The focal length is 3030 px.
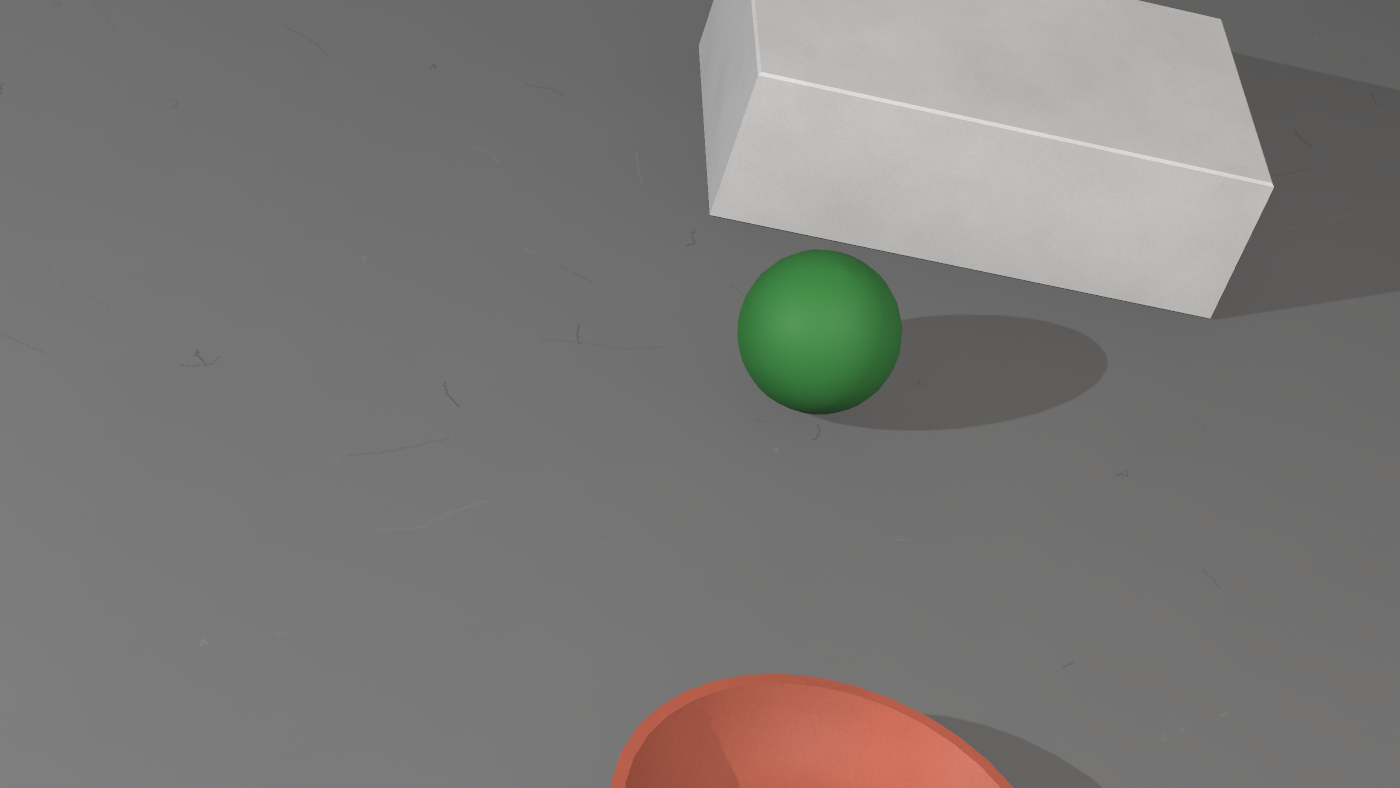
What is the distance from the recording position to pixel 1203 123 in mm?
867

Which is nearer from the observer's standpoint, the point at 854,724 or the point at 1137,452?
the point at 854,724

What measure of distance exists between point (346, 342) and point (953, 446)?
163 mm

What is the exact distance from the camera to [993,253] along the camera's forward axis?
0.86 metres

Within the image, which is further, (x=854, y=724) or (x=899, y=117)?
(x=899, y=117)

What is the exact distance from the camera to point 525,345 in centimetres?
78.4

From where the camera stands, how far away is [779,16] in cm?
84.7

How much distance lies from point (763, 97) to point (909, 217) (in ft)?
0.19

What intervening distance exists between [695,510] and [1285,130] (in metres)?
0.32

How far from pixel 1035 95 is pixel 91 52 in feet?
0.86

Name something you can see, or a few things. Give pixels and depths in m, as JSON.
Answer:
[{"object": "box", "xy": [991, 137], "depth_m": 0.838}]

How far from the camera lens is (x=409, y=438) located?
0.74 m

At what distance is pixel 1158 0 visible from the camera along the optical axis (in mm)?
1024

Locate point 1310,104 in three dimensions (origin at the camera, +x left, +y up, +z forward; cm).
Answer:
(-20.1, 9.5, 99.8)

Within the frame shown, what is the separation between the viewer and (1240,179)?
850mm

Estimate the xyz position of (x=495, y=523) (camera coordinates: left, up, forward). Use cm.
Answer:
(4.9, -3.1, 72.8)

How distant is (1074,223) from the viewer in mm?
858

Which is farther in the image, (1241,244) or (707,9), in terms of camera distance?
(707,9)
